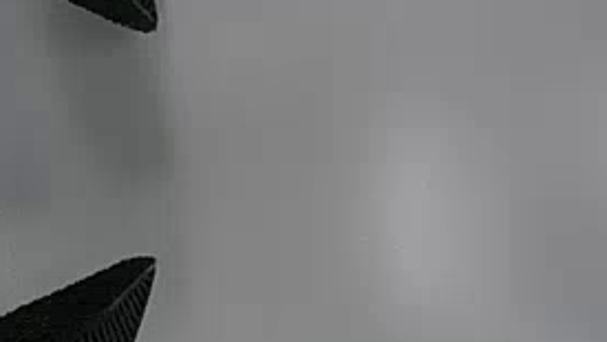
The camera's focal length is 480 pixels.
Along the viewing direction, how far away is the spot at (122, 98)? Approx. 19.2 centimeters.
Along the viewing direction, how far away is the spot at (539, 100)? Approx. 30.1 centimeters.
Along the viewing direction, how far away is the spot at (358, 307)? Approx. 28.8 centimeters.
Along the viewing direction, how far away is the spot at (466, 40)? Approx. 25.8 centimeters.
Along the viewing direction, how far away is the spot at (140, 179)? Approx. 20.7 centimeters.
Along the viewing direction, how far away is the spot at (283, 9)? Approx. 20.8 centimeters.
